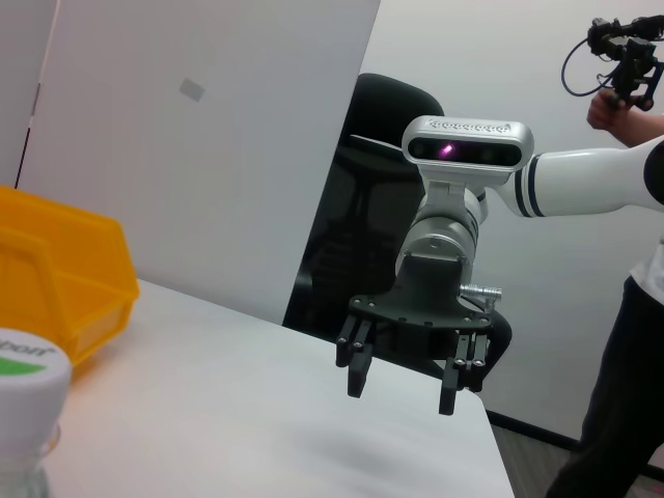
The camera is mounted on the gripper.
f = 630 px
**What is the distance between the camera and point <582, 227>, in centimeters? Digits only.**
246.2

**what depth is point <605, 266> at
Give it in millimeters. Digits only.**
2493

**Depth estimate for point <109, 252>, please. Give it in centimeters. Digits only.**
57.0

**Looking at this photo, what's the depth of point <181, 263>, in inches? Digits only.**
33.7

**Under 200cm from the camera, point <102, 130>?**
yes

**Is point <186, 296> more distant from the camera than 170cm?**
no

